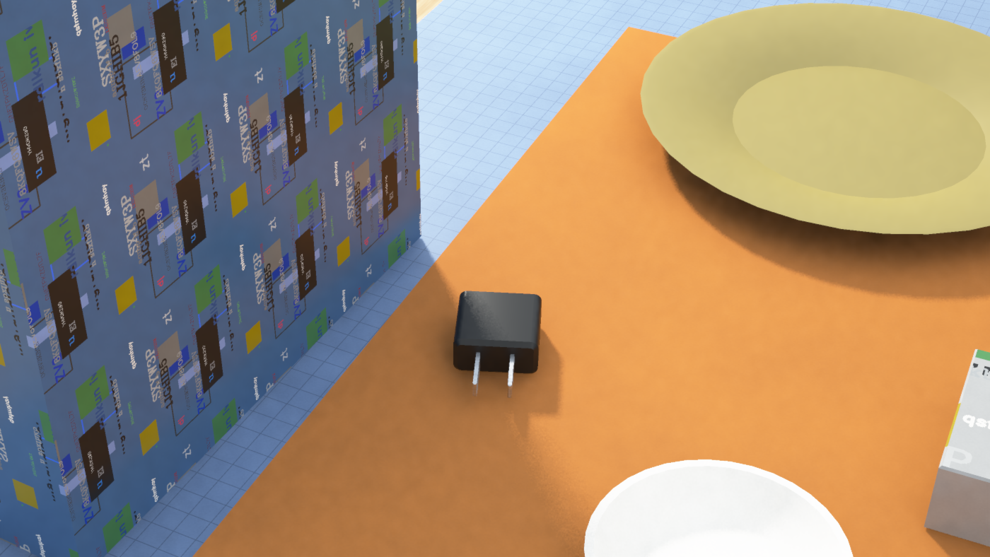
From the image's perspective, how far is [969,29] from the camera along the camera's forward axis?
30.81 inches

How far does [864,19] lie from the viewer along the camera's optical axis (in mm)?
794

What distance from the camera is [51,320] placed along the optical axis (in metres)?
0.46

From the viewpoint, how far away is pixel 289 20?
0.52 m

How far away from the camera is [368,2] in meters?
0.57

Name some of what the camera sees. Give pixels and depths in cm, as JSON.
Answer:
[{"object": "plate", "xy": [832, 114], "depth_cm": 73.9}]

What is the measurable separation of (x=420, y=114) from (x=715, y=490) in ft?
0.92

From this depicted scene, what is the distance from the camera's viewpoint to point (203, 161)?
1.649ft

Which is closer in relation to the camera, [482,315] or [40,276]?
[40,276]

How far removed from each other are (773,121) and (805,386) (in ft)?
0.60

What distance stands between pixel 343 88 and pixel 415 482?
0.14m

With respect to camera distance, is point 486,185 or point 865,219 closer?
point 865,219

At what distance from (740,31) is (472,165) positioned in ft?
0.55

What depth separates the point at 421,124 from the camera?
737 mm

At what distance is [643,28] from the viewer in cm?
81.4

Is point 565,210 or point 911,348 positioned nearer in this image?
point 911,348

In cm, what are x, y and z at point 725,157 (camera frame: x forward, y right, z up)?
(69.6, 10.1, 5.3)

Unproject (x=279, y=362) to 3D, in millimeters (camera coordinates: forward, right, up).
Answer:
(587, -80, -31)
